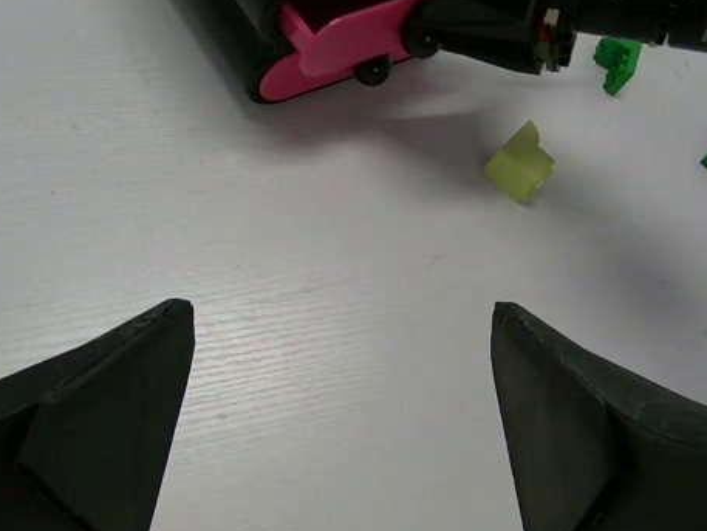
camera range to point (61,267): 366 mm
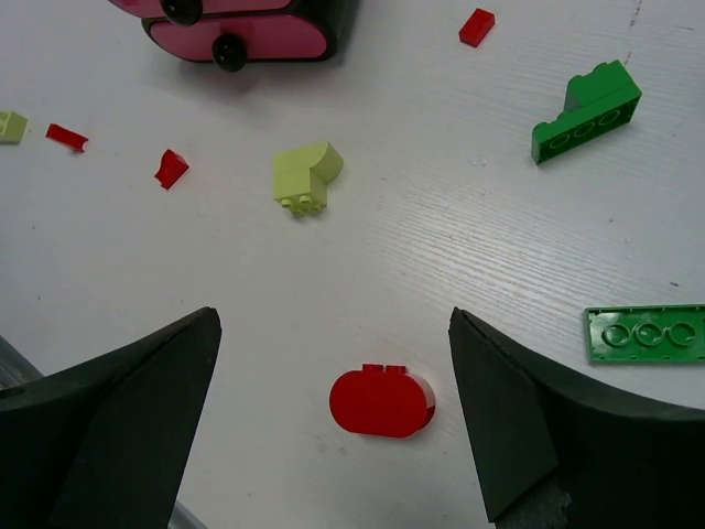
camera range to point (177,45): 399 mm
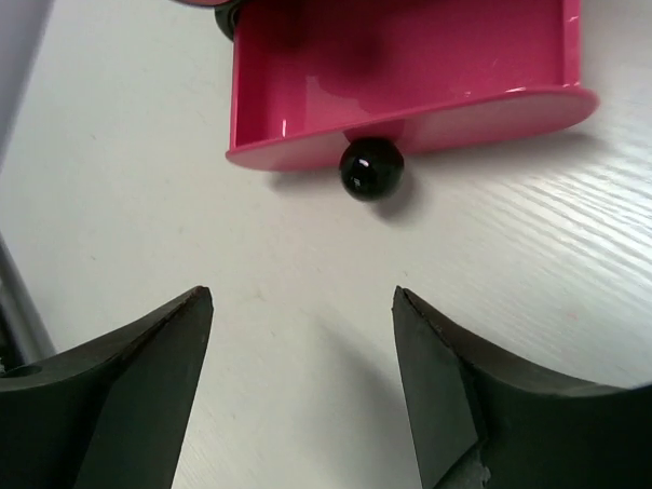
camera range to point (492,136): 190 mm
